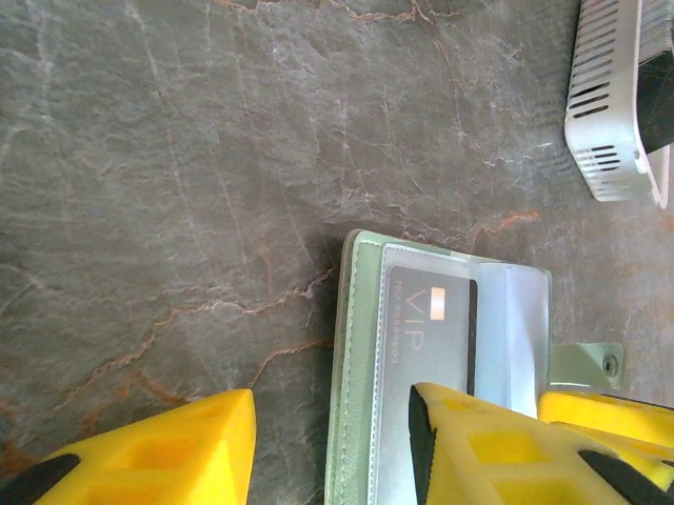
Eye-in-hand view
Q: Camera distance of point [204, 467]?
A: ~6.0 cm.
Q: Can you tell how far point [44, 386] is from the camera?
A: ~7.2 cm.
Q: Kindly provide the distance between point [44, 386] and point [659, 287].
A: ~59.1 cm.
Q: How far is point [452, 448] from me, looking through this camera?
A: ~6.3 cm.
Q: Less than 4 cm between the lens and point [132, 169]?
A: No.
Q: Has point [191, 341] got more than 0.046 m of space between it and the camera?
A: Yes.
